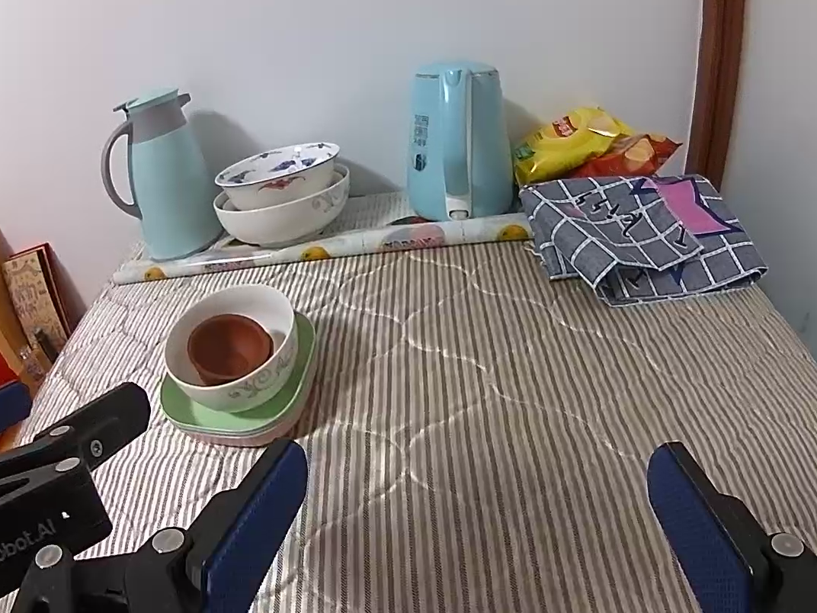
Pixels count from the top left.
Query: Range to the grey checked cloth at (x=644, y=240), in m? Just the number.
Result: 0.521
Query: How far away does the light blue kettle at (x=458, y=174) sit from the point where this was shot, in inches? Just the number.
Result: 20.6
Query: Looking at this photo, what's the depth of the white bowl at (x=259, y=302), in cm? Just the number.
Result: 38.6
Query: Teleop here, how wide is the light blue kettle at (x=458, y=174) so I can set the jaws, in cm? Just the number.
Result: 12.7
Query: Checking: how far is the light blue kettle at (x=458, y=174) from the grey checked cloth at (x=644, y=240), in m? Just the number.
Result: 0.230
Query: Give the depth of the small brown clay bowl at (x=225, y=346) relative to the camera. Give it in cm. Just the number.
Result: 35.7
